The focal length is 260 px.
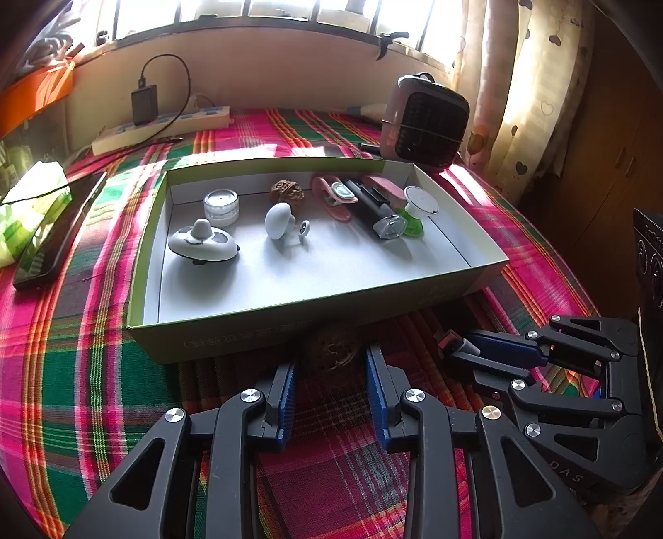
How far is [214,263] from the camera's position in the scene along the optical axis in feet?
0.50

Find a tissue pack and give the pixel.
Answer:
(29,207)

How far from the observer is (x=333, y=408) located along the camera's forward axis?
0.369 feet

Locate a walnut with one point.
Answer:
(287, 192)

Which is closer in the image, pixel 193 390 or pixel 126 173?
pixel 193 390

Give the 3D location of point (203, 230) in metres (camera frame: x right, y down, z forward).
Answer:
(-0.074, -0.030, 0.133)

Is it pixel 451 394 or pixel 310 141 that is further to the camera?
pixel 310 141

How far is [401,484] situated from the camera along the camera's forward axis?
0.296 feet

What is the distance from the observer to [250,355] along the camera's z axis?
0.12 m

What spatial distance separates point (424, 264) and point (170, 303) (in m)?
0.18

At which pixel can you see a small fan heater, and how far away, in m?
(425, 122), 0.264 m

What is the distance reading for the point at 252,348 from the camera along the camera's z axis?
0.396ft

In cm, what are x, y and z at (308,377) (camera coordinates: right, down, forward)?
(-1.1, 4.7, 12.0)

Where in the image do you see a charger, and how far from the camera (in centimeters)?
(145, 105), 25.0 centimeters

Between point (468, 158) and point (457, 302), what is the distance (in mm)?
429

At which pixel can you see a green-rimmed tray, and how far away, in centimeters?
[290,328], 11.7 centimeters

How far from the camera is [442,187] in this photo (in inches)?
12.30

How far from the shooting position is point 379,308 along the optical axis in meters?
0.13

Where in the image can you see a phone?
(58,232)

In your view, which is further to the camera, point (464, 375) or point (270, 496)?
point (464, 375)

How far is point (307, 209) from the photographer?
20.5 cm

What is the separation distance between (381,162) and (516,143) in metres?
0.77

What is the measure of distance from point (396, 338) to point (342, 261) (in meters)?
0.06
